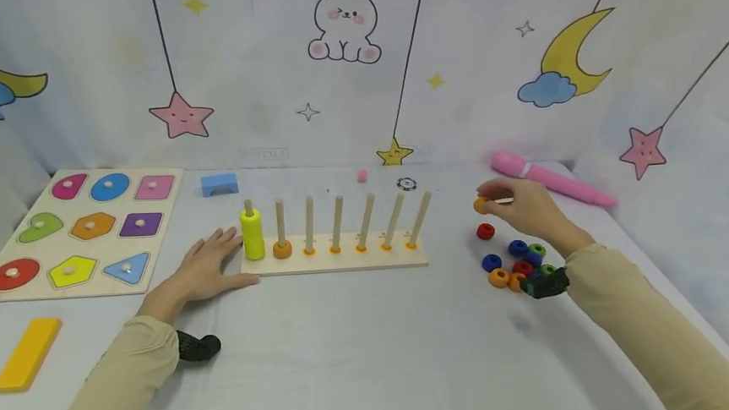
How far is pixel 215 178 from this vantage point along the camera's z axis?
70.4 cm

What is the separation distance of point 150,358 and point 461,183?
0.618 m

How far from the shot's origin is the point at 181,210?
0.668m

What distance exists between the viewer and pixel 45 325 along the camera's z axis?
489mm

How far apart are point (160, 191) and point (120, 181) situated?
7.9 cm

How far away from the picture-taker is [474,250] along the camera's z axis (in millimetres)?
664

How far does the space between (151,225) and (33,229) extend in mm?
171

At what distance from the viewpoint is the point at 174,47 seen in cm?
57.2

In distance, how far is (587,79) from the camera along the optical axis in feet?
2.396

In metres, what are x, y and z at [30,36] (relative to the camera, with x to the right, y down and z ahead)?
(-0.473, -0.264, 0.536)

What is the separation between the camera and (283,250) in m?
0.598

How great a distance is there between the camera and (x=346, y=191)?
0.753 metres

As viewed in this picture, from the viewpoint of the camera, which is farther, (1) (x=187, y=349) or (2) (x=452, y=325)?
(2) (x=452, y=325)

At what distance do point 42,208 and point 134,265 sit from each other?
0.219 m

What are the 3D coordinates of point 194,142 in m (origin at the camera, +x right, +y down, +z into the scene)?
(-0.307, -0.124, 0.702)

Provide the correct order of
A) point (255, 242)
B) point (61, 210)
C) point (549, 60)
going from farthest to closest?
point (549, 60)
point (61, 210)
point (255, 242)

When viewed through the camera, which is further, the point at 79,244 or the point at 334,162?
the point at 334,162

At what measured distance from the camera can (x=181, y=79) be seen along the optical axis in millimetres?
612

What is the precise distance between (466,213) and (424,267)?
0.547ft

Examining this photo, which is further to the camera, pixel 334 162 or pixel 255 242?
pixel 334 162

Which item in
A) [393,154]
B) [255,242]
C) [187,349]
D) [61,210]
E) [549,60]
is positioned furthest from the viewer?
[393,154]

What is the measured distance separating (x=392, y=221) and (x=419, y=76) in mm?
294

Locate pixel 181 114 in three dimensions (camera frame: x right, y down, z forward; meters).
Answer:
(-0.309, -0.169, 0.652)
